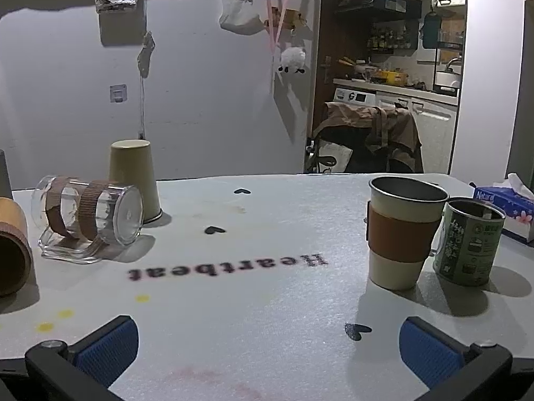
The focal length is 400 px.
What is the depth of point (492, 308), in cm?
36.0
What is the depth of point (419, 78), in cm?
281.9
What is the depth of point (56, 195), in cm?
41.9
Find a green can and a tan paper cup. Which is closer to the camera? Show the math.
Green can: pixel (465, 255), depth: about 39.3 cm
Tan paper cup: pixel (406, 207), depth: about 35.2 cm
Comparison: 35.2 < 39.3
Closer: tan paper cup
